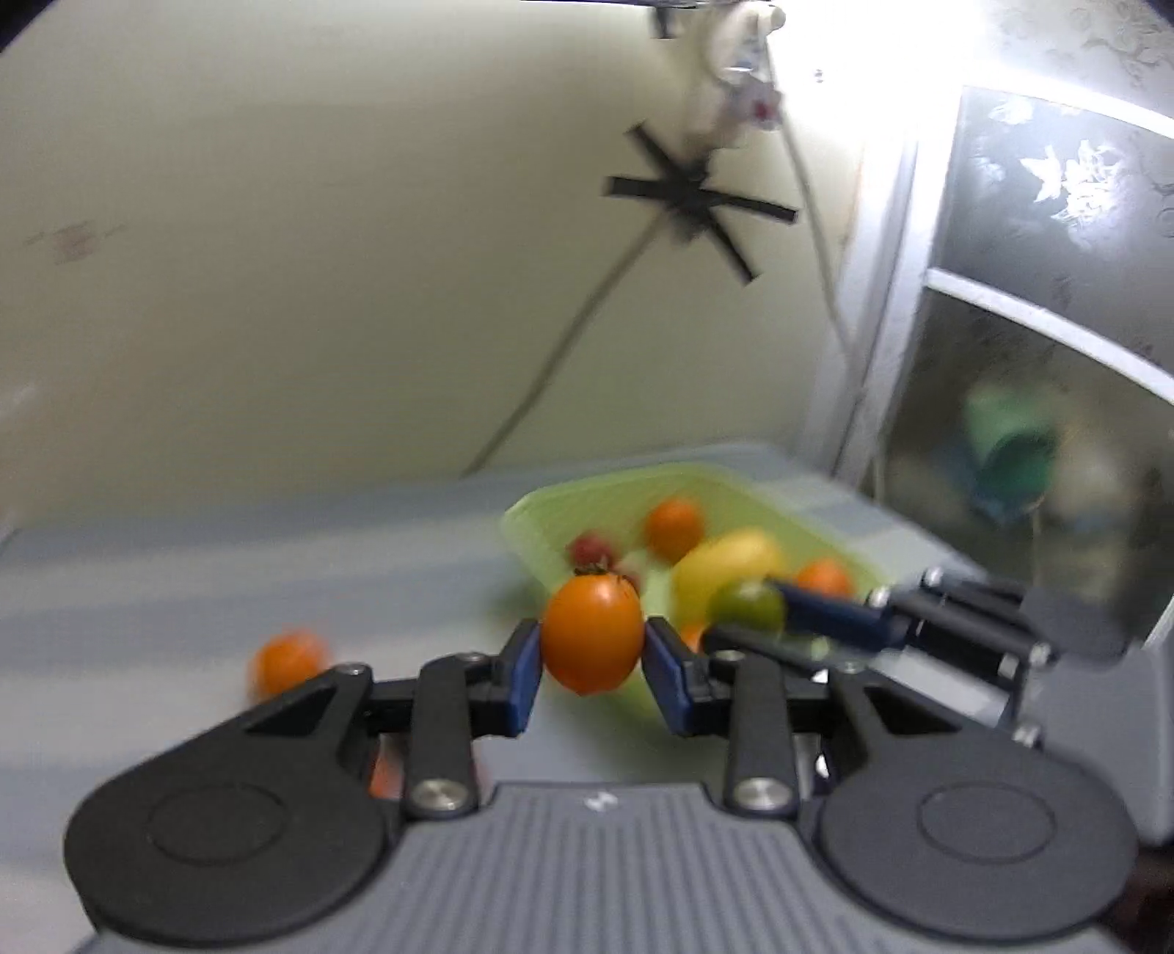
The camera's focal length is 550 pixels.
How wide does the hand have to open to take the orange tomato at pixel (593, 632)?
2.7 cm
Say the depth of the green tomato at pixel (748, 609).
18.4 cm
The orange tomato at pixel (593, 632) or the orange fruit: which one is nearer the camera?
The orange tomato
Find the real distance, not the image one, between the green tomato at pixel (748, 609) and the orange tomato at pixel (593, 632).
7.2 cm
